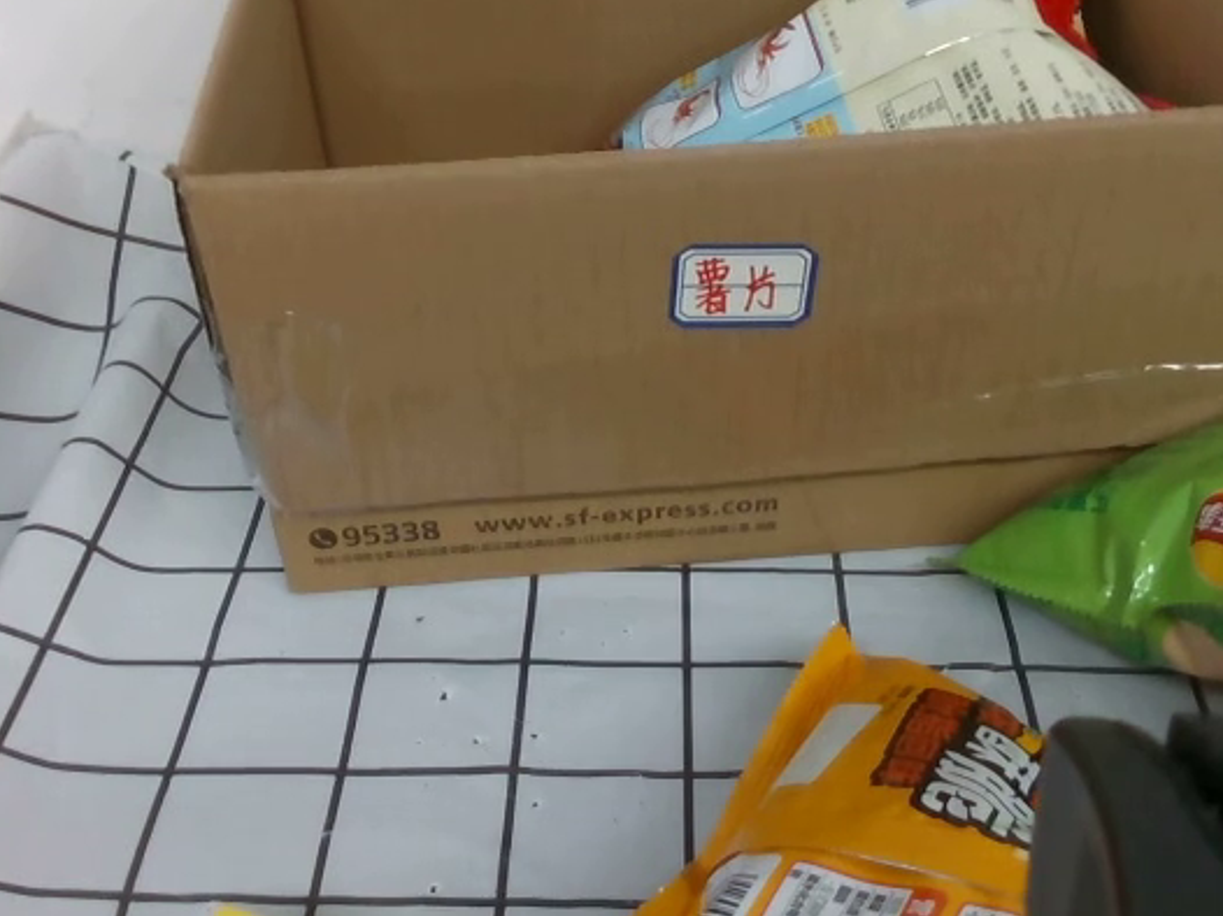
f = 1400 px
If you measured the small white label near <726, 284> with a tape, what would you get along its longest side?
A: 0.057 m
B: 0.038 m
B
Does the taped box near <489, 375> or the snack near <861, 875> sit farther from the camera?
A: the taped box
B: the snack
A
